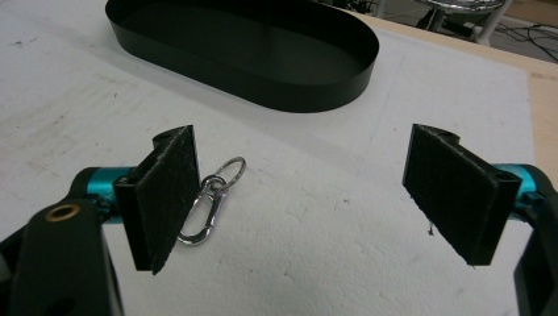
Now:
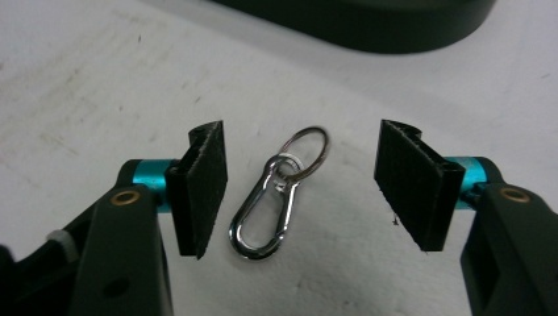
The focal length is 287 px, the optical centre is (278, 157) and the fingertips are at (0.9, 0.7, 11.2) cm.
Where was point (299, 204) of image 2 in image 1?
[225, 209]
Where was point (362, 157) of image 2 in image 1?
[271, 179]
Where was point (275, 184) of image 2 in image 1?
[208, 195]
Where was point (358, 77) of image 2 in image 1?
[274, 126]
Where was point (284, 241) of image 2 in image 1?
[212, 233]
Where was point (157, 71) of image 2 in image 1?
[127, 119]
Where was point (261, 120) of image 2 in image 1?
[203, 154]
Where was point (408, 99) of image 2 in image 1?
[307, 142]
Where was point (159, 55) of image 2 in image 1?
[130, 107]
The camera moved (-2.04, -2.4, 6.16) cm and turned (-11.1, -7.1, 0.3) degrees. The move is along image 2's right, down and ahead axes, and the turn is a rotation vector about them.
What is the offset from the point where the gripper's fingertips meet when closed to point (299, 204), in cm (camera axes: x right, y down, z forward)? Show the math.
In image 1: (225, 209)
Lens distortion: small
Corrected for the turn = (225, 209) rotated by (11.1, 7.1, -0.3) degrees = (262, 153)
Shift in y = 153 − 204 = -51 px
Pixels from centre = 153 − 157 = -4 px
Depth = (focal length × move down − pixels from centre × move ahead) / shift = (287 × (-2.4) − (-4) × 6.16) / (-51) = (-688.8 − (-24.64)) / (-51) = -664.16 / (-51) = 13.0 cm
Right of the camera = (x − centre x) × depth / focal length = (299 − 278) × 13.0 / 287 = 1.0 cm
Down from the camera = (y − centre y) × depth / focal length = (204 − 157) × 13.0 / 287 = 2.1 cm
Offset = (right, down, depth) − fingertips = (1.0, 2.1, 13.0) − (0.9, 0.7, 11.2) = (0.1, 1.4, 1.8) cm
Between the fingers? no
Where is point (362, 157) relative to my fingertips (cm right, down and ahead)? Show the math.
In image 1: (271, 179)
Lens distortion: small
Corrected for the turn = (271, 179) rotated by (11.1, 7.1, -0.3) degrees = (307, 123)
Shift in x = 307 − 362 = -55 px
Pixels from centre = 307 − 278 = 29 px
Depth = (focal length × move right − pixels from centre × move ahead) / shift = (287 × (-2.04) − 29 × 6.16) / (-55) = (-585.48 − 178.64) / (-55) = -764.12 / (-55) = 13.9 cm
Right of the camera = (x − centre x) × depth / focal length = (362 − 278) × 13.9 / 287 = 4.1 cm
Down from the camera = (y − centre y) × depth / focal length = (157 − 157) × 13.9 / 287 = 0.0 cm
Offset = (right, down, depth) − fingertips = (4.1, 0.0, 13.9) − (0.9, 0.7, 11.2) = (3.2, -0.7, 2.7) cm
Between the fingers? no
